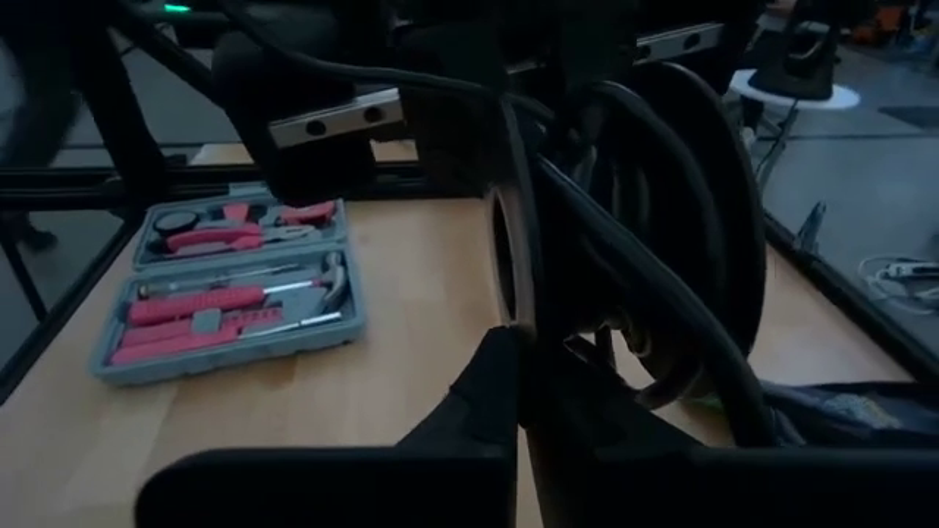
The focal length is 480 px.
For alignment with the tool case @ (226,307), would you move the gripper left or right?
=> Left
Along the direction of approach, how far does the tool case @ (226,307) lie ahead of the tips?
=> 10.9 in
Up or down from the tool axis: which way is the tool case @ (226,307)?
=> Down
